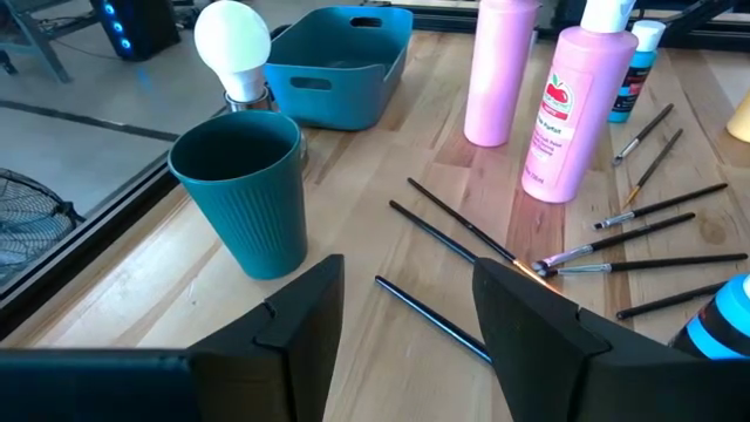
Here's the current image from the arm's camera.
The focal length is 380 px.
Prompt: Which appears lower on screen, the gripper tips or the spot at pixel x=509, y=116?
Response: the gripper tips

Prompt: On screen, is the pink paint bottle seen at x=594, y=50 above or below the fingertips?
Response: above

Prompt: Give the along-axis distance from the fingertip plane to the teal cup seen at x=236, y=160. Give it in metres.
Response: around 0.178 m

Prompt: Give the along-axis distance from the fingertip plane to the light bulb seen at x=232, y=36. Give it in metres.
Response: around 0.223 m

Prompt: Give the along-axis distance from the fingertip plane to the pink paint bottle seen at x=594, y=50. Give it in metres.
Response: around 0.168 m

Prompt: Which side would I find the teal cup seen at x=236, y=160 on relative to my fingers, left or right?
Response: left

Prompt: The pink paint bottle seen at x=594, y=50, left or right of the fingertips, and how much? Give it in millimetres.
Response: 130 mm right

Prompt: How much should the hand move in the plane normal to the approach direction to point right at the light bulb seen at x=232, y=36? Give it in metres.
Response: 0.123 m left / 0.085 m up

